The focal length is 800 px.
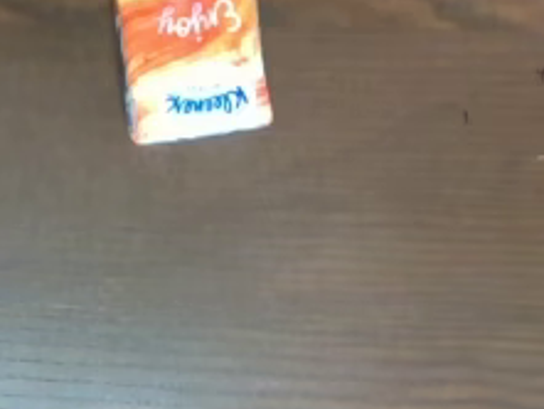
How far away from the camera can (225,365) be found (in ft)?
1.092

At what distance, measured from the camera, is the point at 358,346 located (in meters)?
0.347

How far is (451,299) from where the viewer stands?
0.356m

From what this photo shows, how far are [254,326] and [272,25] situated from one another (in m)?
0.123

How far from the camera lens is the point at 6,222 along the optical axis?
0.308 m

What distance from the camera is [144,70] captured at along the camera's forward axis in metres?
0.290

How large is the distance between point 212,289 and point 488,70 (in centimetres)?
14.7

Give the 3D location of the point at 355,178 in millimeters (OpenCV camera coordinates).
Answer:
(32, -11, 344)

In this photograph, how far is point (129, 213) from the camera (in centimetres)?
32.0

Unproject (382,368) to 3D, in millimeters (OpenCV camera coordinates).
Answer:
(43, 68, 350)

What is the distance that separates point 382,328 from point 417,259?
0.032m

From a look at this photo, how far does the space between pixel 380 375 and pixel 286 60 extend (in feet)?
0.447

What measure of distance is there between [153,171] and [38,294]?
68mm

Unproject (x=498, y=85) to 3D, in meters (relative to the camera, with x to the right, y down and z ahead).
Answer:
(0.091, -0.050, 0.357)

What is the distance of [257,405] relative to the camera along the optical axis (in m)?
0.337

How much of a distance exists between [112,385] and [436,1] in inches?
8.15

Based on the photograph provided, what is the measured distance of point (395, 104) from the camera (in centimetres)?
34.7

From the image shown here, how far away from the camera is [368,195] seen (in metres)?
0.345
